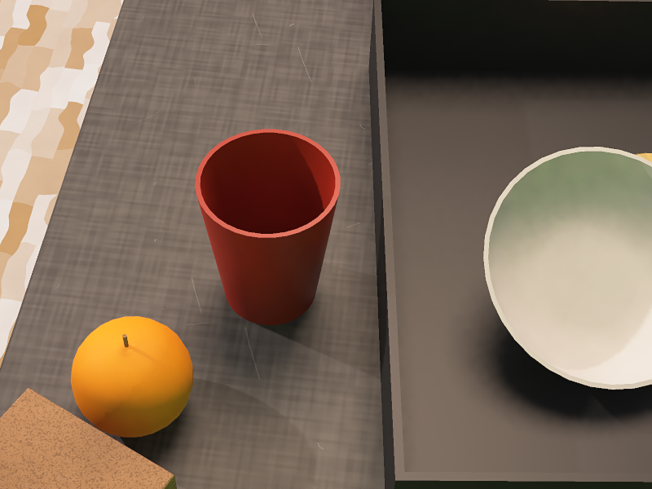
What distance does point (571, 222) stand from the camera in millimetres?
796

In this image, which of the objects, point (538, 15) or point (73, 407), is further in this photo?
point (538, 15)

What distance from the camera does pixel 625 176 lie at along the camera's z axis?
789mm

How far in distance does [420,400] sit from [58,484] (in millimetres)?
235

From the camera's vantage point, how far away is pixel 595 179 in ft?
2.60

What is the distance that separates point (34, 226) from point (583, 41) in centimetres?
115.3

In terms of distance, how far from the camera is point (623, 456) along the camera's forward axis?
0.73 meters

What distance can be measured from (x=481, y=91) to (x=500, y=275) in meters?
0.22

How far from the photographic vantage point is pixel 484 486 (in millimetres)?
646

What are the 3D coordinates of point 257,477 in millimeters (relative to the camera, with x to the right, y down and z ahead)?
(-41, 141, 722)

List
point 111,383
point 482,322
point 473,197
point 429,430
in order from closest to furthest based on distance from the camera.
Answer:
point 111,383 → point 429,430 → point 482,322 → point 473,197

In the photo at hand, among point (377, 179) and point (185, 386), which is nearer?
point (185, 386)

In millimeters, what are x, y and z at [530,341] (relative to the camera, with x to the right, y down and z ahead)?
(129, 61, 751)

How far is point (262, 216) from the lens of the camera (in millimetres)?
801

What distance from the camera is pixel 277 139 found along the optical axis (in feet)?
2.48

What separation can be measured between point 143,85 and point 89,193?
0.12m

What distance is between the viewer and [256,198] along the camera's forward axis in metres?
0.79
